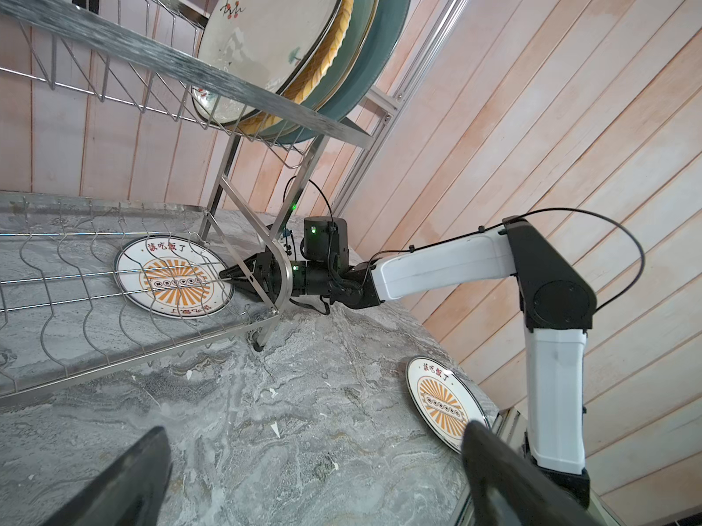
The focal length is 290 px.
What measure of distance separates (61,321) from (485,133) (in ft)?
3.019

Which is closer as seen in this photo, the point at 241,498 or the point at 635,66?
the point at 241,498

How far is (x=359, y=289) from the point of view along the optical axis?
44.9 cm

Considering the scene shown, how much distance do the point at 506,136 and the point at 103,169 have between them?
2.902 feet

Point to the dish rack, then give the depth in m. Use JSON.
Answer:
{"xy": [222, 82], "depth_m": 0.162}

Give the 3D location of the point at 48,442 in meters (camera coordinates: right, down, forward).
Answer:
(-0.280, 0.156, 0.235)

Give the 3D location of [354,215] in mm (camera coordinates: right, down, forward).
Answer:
(4, -149, 1025)

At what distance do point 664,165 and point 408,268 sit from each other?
0.586m

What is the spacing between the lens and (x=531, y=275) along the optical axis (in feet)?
1.166

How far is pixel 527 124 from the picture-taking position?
75.9cm

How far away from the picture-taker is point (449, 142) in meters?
0.854

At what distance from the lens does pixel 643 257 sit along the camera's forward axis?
2.121 ft

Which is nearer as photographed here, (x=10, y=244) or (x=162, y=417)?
(x=162, y=417)

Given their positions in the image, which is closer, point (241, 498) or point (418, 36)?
point (241, 498)

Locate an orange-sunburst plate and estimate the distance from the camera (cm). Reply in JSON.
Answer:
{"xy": [173, 282], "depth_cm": 44.3}

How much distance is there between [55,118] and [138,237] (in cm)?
20.1

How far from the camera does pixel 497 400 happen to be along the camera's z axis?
31.80 inches

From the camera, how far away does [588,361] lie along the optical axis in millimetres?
712

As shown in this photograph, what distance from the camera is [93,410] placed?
272 millimetres
